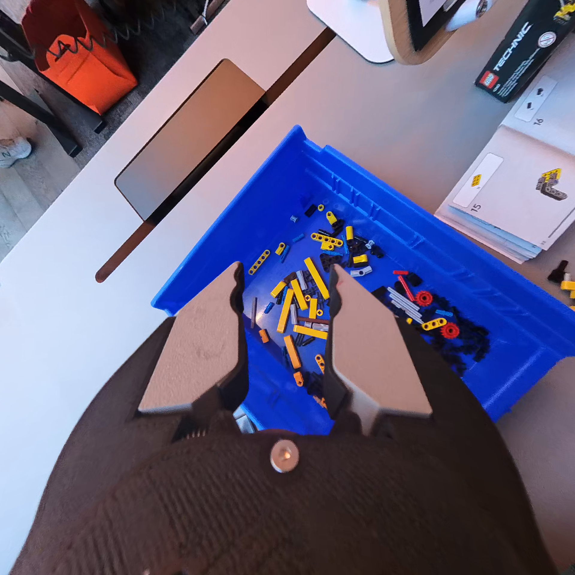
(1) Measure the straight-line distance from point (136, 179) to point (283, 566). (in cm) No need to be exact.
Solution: 46 centimetres.
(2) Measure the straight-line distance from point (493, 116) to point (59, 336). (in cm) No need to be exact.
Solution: 66 centimetres.
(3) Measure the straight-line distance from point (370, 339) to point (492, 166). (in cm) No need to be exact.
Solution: 28 centimetres.
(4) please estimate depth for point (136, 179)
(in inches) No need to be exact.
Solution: 15 inches.
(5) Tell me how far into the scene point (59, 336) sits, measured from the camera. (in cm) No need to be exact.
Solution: 38 centimetres.
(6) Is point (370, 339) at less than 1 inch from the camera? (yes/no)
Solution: No.
